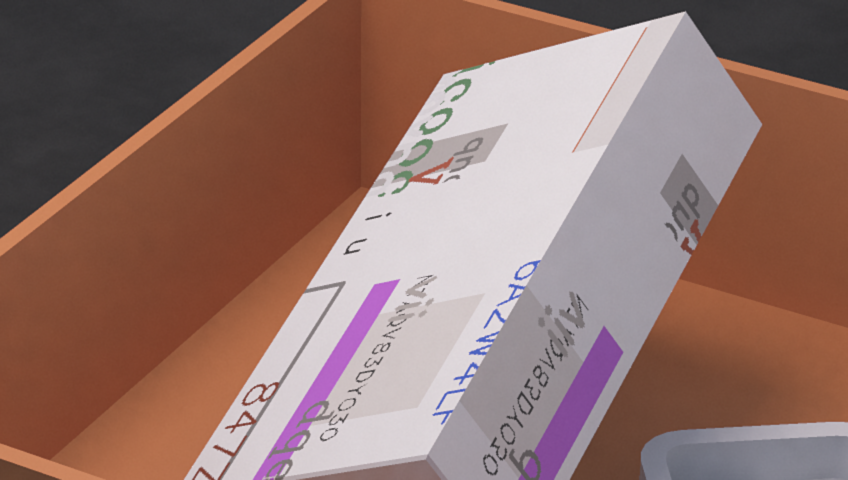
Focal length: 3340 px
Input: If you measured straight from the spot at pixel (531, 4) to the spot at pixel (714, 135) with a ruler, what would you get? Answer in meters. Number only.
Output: 0.271
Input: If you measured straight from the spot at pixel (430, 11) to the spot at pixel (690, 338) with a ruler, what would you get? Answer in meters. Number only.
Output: 0.122
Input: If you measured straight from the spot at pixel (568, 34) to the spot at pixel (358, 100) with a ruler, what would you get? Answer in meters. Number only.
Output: 0.078
